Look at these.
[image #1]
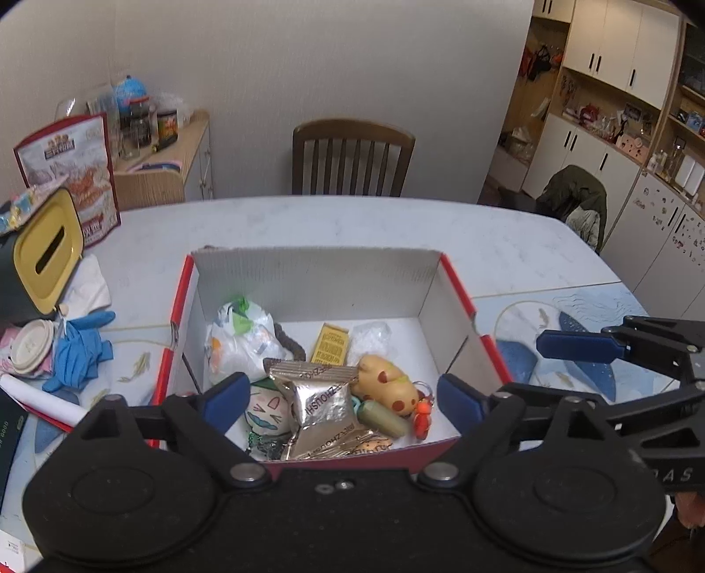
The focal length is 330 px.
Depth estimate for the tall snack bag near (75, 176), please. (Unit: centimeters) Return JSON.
{"estimate_cm": 35.4}

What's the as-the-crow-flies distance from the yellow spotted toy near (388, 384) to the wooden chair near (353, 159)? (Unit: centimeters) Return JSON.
{"estimate_cm": 104.2}

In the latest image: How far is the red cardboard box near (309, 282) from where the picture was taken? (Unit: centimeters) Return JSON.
{"estimate_cm": 35.3}

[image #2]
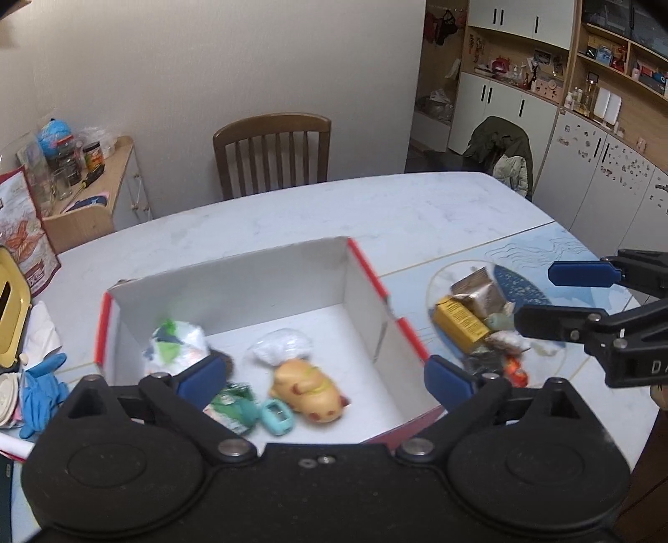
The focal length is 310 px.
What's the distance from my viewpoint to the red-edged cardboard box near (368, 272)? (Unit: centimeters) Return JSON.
{"estimate_cm": 30.3}

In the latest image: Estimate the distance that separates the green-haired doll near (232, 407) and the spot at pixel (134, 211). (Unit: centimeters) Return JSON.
{"estimate_cm": 76.5}

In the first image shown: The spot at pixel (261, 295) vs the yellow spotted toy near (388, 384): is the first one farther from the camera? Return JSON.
{"estimate": true}

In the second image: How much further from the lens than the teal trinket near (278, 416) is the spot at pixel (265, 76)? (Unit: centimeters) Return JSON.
{"estimate_cm": 66.5}

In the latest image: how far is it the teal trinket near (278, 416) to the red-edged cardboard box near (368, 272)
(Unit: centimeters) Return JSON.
{"estimate_cm": 16.6}

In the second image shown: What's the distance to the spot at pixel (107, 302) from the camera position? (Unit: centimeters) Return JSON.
{"estimate_cm": 25.4}

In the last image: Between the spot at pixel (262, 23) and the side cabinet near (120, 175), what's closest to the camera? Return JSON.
{"estimate": "side cabinet near (120, 175)"}

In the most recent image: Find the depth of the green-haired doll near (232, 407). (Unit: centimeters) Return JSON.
{"estimate_cm": 25.7}

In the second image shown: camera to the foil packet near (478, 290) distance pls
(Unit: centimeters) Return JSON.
{"estimate_cm": 37.2}

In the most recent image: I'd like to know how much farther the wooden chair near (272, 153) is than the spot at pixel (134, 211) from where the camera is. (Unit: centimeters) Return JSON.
{"estimate_cm": 34.0}

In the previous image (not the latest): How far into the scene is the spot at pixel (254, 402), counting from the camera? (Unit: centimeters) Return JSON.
{"estimate_cm": 26.6}

